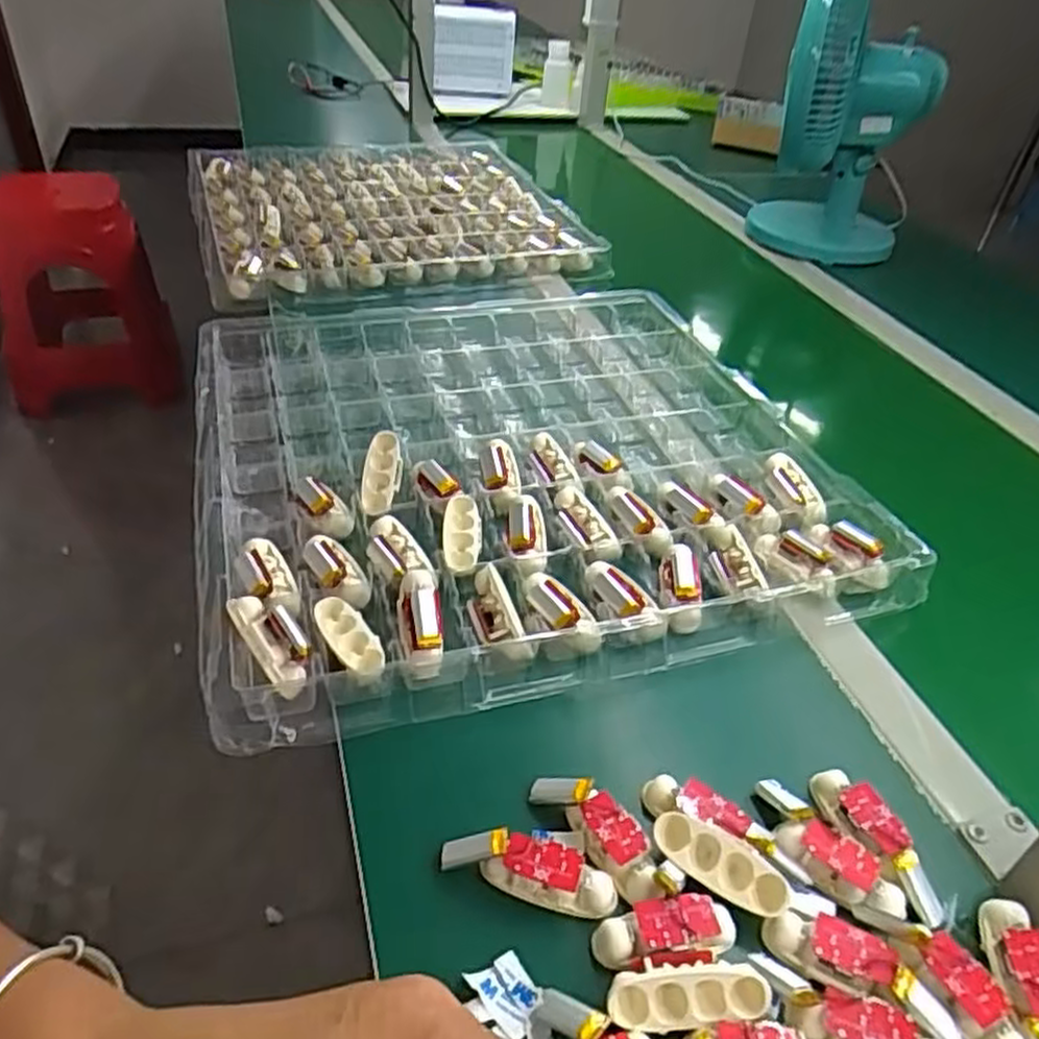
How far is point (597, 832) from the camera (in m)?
0.378
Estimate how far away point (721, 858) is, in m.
0.362
